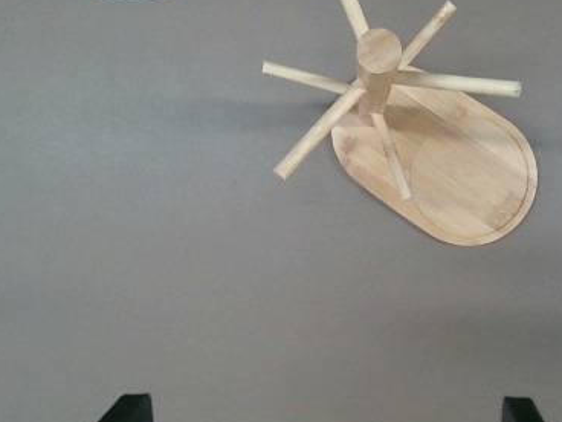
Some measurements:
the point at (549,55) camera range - 57 cm
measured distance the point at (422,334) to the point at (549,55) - 31 cm
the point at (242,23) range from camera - 61 cm
